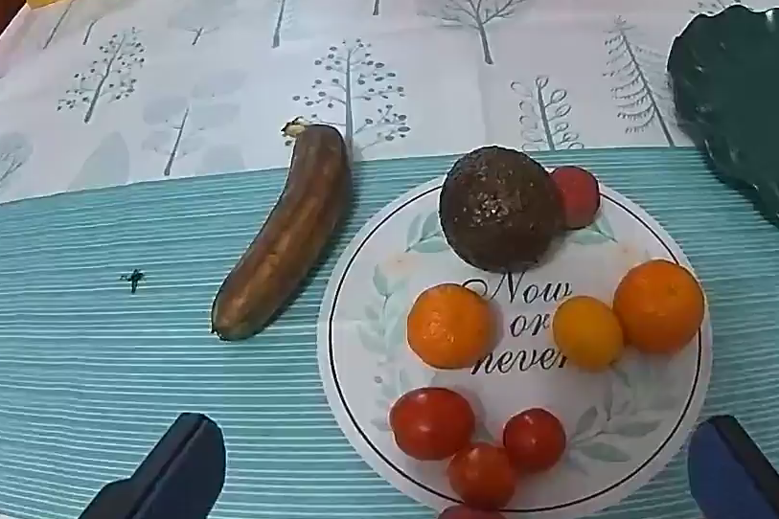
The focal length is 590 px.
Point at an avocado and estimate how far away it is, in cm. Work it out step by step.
Location: (498, 208)
Edge pixels: (447, 173), (549, 246)
Size in the image = sqrt((549 - 447)**2 + (246 - 173)**2) = 125 px
Actual size ~ 6.0 cm
Distance = focal length * actual size / size in the image = 590 * 6.0 / 125 = 28.3 cm
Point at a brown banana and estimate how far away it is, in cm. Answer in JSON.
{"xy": [307, 216], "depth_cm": 29.7}
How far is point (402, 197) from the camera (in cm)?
34.2
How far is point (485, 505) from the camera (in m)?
0.234
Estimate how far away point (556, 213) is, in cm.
28.2
